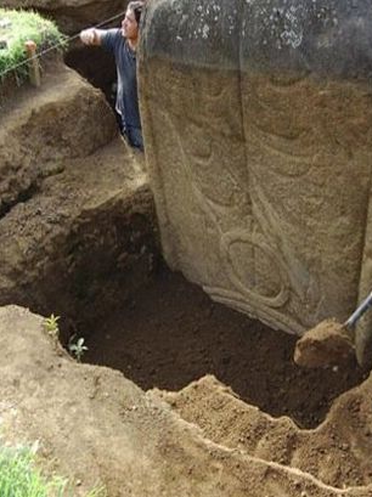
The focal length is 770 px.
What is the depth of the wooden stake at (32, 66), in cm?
581.6
